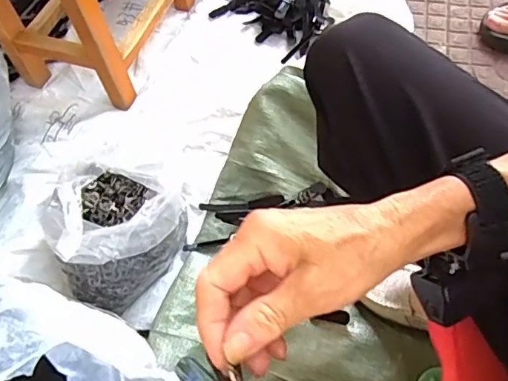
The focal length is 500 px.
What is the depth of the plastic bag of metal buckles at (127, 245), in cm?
70.0
